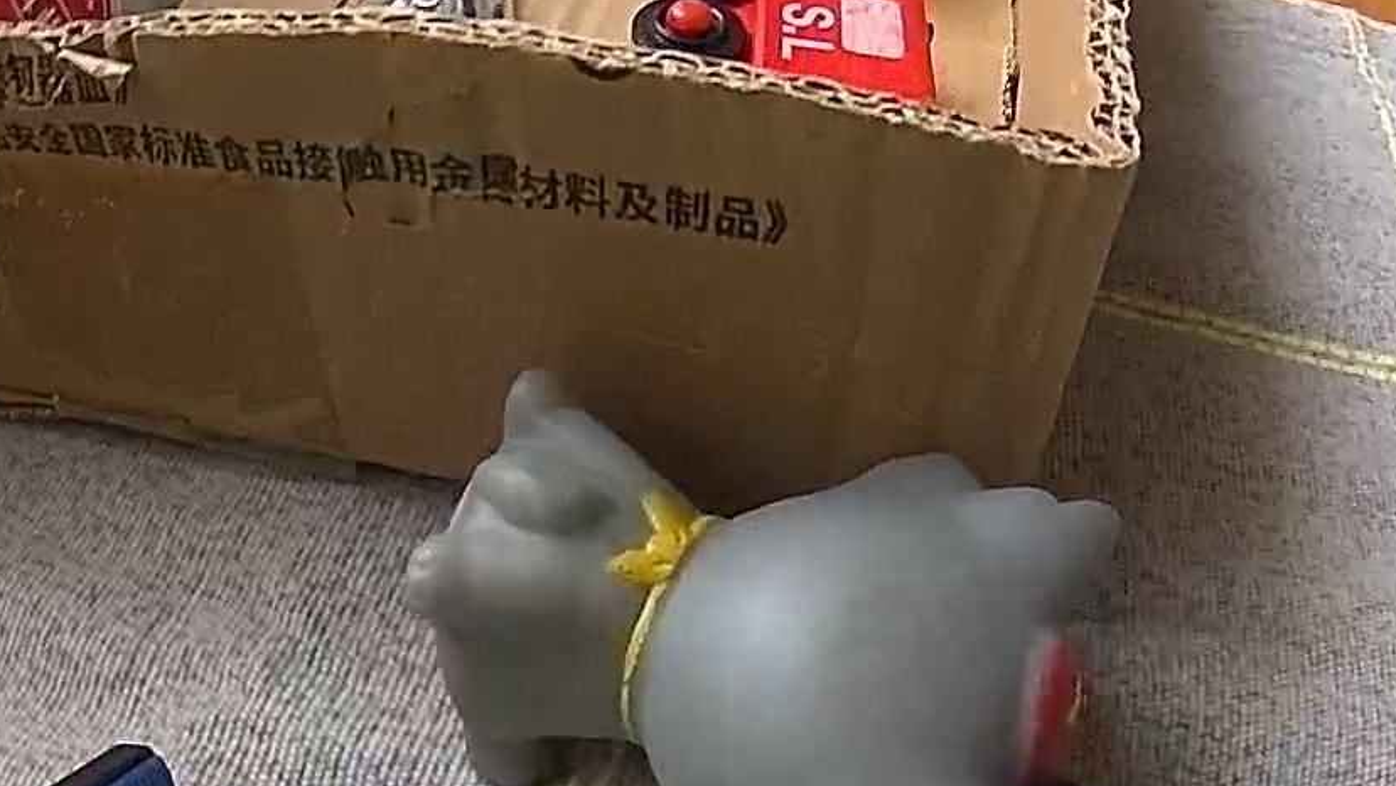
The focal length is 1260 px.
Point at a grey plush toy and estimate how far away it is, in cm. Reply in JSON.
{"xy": [845, 677], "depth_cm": 12.3}
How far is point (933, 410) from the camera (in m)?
0.148
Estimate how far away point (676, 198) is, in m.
0.137
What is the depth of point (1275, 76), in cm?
27.9
